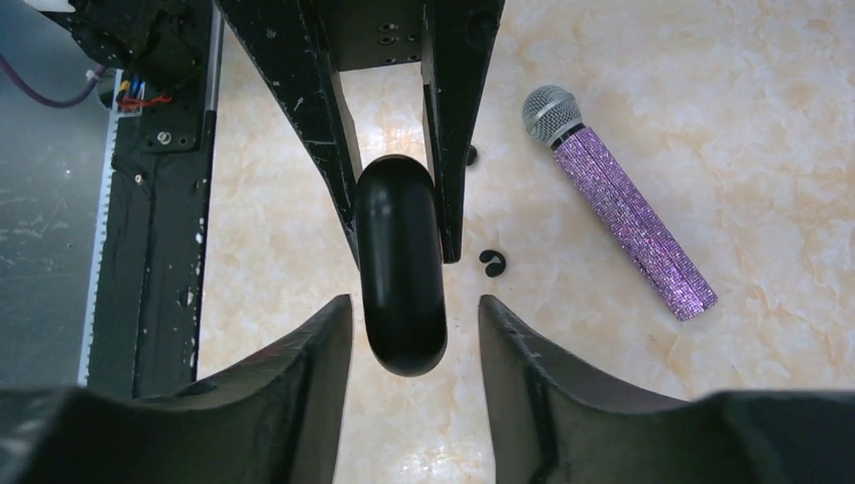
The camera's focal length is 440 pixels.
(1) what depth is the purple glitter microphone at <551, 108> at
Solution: 15.0 in
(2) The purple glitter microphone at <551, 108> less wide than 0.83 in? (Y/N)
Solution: N
